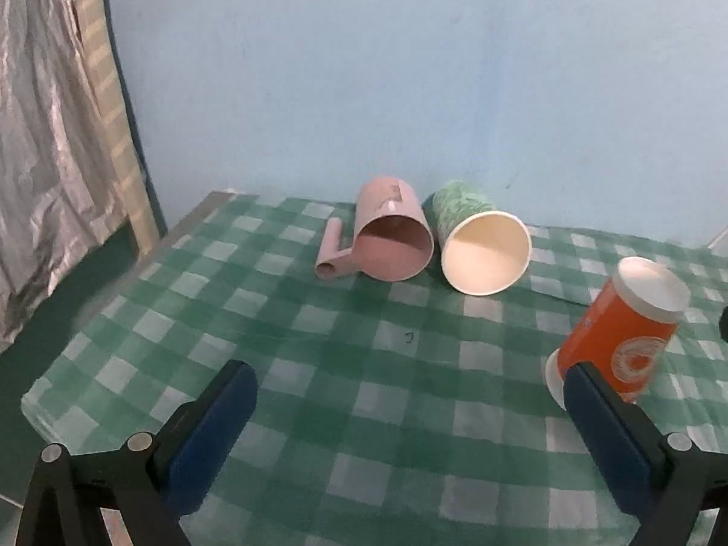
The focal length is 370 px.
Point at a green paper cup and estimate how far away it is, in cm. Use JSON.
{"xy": [486, 246], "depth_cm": 37.7}
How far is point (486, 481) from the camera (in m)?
0.198
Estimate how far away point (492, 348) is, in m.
0.296
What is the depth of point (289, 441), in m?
0.209
